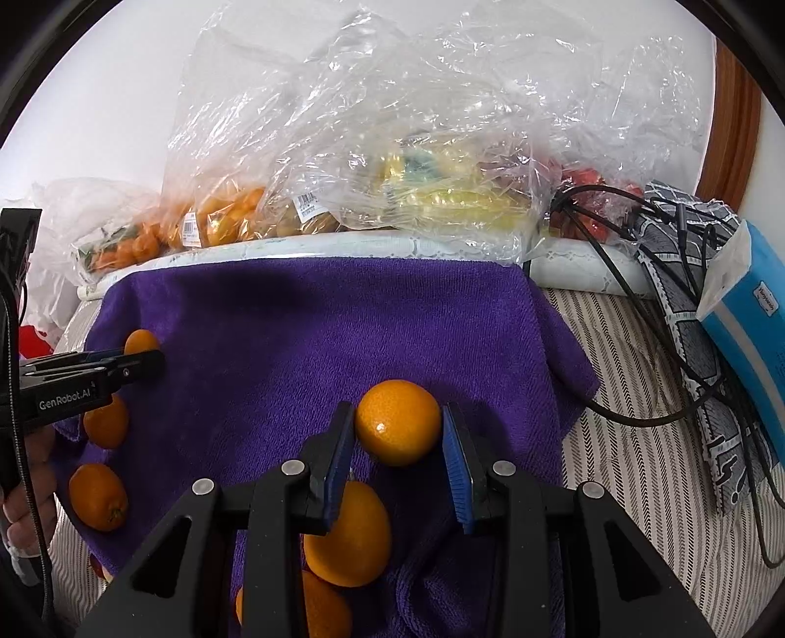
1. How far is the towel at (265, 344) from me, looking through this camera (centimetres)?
17.0 cm, roughly.
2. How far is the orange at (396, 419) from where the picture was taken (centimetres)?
Roughly 10.4 cm.
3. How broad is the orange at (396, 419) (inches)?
I'd say 1.3 in.
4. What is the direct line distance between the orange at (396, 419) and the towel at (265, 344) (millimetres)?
My estimate is 106 mm.
